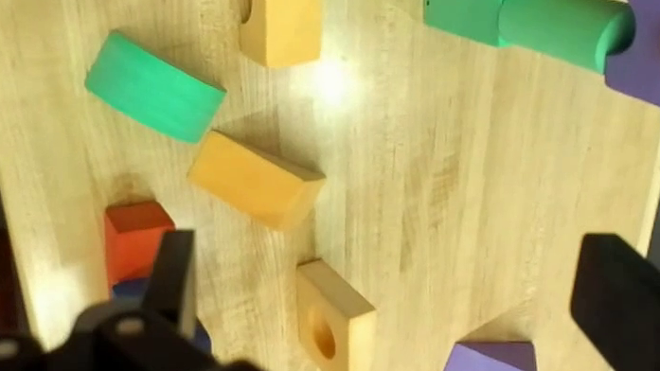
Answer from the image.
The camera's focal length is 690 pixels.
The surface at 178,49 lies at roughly 0.41 metres from the camera.
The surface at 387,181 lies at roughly 0.54 metres from the camera.
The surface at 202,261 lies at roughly 0.48 metres from the camera.
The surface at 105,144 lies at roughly 0.41 metres from the camera.
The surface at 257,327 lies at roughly 0.53 metres from the camera.
